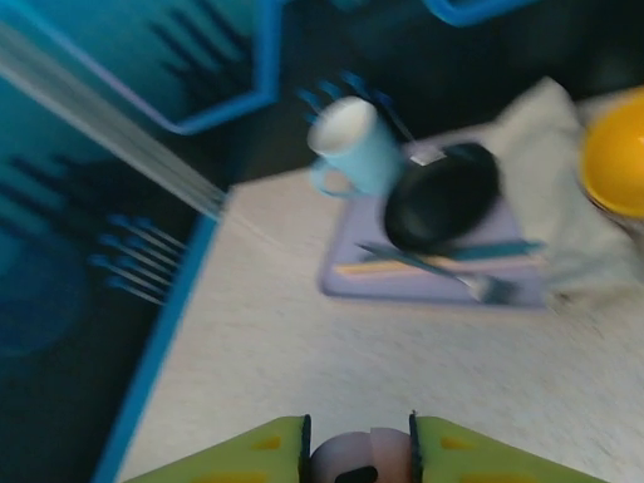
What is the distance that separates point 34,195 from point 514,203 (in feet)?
2.133

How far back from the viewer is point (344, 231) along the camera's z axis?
64.7 cm

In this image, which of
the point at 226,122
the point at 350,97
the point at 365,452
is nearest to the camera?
the point at 365,452

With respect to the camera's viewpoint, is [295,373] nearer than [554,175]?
No

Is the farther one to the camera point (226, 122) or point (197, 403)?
point (226, 122)

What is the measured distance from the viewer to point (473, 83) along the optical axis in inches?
21.78

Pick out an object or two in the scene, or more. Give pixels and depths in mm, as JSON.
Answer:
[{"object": "salmon-pink earbud", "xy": [352, 472], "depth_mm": 81}]

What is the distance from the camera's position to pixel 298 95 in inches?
25.75

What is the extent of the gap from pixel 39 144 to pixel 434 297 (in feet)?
1.998

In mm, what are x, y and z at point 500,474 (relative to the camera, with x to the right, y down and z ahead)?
(25, 33, 66)

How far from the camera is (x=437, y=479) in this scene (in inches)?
2.51

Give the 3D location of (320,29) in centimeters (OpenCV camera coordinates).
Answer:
(-0.1, -23.5, 55.3)

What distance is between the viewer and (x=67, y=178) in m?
0.763

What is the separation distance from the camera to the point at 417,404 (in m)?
0.463

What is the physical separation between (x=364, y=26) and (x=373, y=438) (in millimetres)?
521

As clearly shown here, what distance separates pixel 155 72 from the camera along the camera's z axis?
69.4cm

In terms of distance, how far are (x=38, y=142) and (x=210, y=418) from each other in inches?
18.46

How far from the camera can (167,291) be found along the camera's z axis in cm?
86.9
